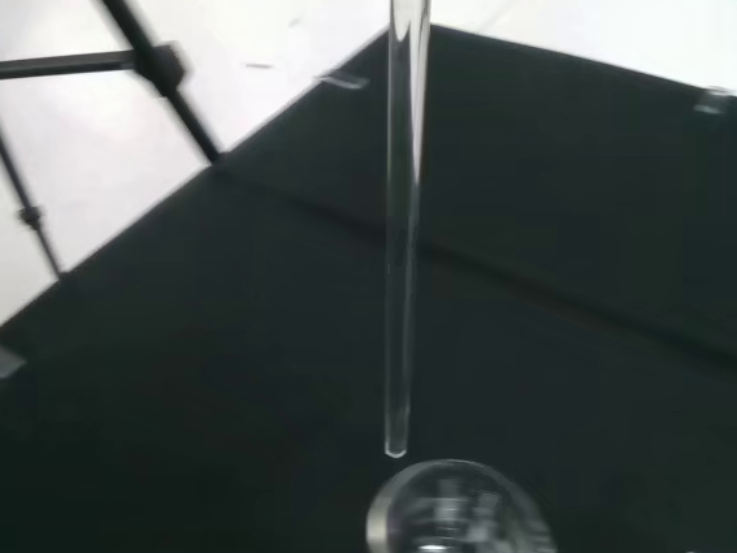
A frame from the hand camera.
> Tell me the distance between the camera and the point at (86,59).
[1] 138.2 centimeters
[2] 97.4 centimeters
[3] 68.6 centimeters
3
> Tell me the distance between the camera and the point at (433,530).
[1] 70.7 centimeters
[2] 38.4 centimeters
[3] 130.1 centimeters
2
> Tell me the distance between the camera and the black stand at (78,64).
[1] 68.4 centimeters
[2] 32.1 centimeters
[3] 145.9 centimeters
1
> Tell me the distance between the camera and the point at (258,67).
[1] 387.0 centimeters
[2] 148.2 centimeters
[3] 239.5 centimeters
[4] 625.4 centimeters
3
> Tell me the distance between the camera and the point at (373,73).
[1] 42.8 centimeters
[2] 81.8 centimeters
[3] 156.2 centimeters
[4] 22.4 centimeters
2
